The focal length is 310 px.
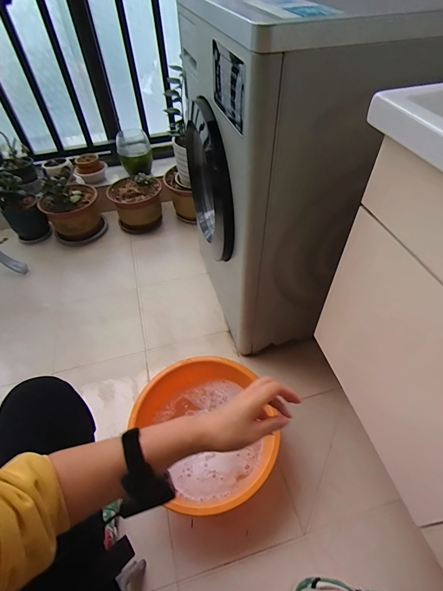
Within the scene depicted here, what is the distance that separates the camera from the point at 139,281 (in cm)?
123.0

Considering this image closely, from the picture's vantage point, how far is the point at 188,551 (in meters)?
0.685

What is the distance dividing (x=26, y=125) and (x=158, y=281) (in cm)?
86.9

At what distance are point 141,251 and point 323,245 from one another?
83.9cm

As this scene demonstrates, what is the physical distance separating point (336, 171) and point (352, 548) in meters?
0.770

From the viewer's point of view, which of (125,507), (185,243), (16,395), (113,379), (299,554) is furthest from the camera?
(113,379)

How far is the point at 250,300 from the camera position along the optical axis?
800mm

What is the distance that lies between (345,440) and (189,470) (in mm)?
409

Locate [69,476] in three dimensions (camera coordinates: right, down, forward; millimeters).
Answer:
(-173, 206, 354)

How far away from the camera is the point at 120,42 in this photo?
1.199 m

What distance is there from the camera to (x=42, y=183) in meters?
1.216

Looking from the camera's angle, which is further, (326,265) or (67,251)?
(67,251)

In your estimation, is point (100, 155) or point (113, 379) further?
point (113, 379)

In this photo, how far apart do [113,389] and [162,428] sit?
4.775ft

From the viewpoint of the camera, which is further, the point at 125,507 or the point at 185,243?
the point at 185,243

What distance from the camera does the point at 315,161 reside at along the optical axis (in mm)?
553

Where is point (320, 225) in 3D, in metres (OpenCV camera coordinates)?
(0.210, -0.148, 0.659)

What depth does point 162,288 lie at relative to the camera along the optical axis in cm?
121.8

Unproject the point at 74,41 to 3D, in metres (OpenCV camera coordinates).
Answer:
(-0.576, -0.995, 1.215)

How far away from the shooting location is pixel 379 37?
42.8cm

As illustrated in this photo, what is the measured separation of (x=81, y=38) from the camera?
121.9cm

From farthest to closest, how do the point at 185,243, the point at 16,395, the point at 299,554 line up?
the point at 185,243
the point at 299,554
the point at 16,395

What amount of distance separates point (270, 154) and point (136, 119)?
1.271 metres
